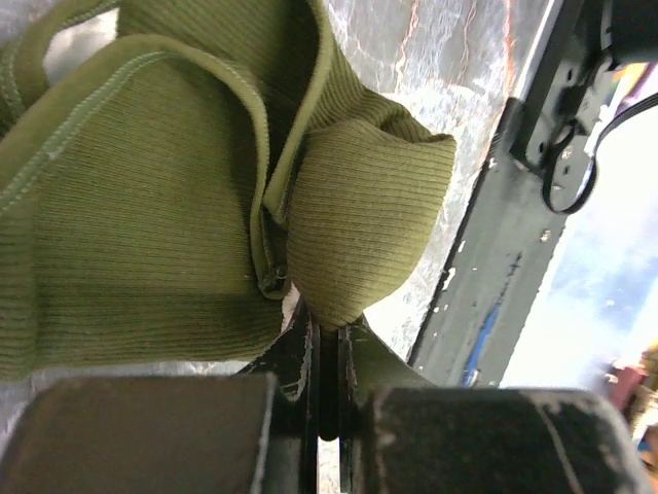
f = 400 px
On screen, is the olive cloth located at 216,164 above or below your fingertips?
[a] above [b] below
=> [a]
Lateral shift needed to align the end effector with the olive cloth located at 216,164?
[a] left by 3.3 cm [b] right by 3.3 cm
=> [a]
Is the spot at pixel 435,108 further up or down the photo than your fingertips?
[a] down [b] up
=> [b]
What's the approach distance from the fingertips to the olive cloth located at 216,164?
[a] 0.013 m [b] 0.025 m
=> [a]
